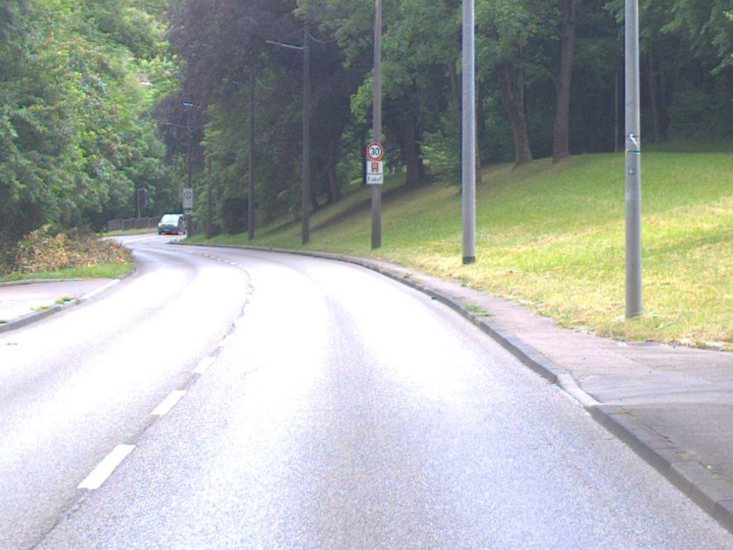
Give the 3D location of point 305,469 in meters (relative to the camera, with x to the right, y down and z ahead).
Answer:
(-0.37, 1.18, 17.64)

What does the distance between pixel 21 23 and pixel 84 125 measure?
305 centimetres

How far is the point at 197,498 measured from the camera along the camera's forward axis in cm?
1600

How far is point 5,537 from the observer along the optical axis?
13935 millimetres

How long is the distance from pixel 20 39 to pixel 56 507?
5863 centimetres

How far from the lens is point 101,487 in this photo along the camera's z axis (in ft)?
54.2

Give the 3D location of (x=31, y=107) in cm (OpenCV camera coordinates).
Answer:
(-867, -432, 7469)

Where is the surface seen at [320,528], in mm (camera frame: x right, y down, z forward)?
(-226, 1249, 14295)

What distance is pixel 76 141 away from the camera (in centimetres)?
7470

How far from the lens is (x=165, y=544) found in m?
13.6

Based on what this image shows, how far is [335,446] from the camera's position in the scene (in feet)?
63.4

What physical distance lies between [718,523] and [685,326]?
1960cm

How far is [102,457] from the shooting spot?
731 inches

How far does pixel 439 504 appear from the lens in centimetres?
1545

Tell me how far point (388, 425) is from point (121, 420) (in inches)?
92.0

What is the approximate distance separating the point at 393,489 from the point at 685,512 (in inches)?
85.7

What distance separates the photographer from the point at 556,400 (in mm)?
23640
